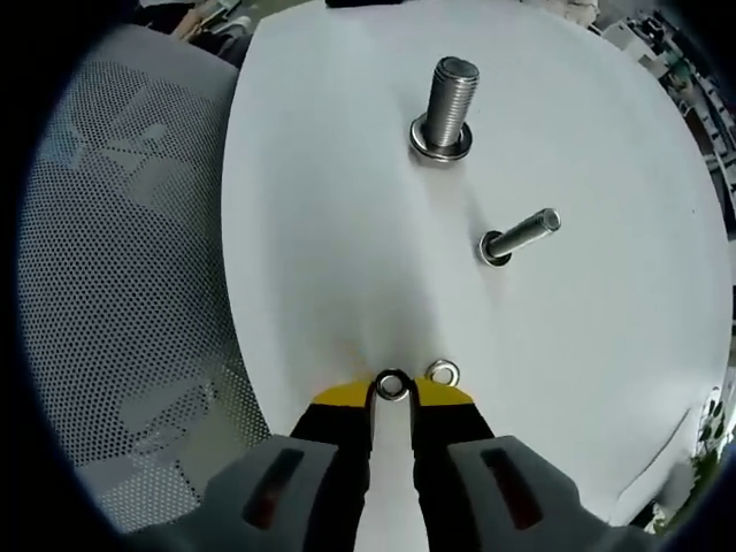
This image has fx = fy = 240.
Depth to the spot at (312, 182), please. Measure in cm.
13.9
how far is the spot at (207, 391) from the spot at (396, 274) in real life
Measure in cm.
16.8
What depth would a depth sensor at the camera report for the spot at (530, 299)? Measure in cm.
12.7
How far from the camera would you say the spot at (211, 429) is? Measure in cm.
12.8
